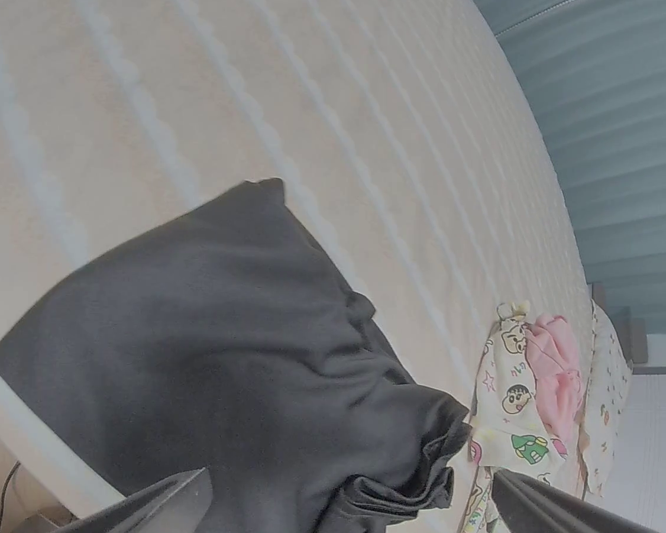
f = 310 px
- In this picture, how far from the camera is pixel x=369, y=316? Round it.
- Approx. 21cm
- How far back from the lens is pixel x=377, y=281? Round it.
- Approx. 27cm
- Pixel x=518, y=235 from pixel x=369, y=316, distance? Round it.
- Approx. 47cm
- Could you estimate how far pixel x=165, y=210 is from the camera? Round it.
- Approx. 17cm
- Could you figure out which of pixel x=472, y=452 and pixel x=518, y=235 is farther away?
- Pixel x=518, y=235
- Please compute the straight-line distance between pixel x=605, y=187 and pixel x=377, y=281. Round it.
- Approx. 153cm
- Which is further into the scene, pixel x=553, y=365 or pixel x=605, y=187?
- Pixel x=605, y=187
